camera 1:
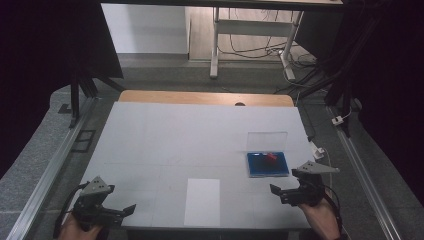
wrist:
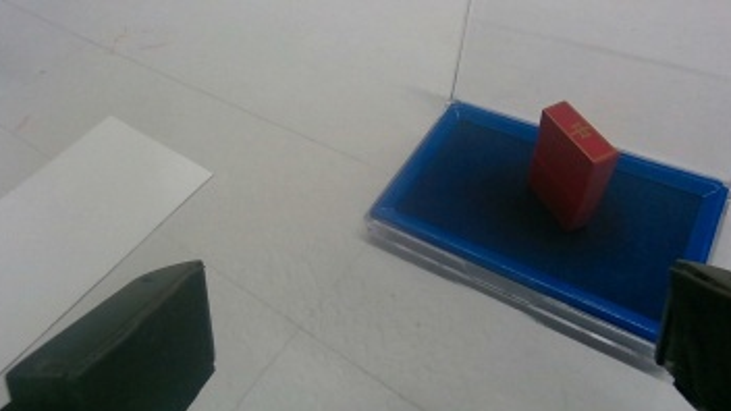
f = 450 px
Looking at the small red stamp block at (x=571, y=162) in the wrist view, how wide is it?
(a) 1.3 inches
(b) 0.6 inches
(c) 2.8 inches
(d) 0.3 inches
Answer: a
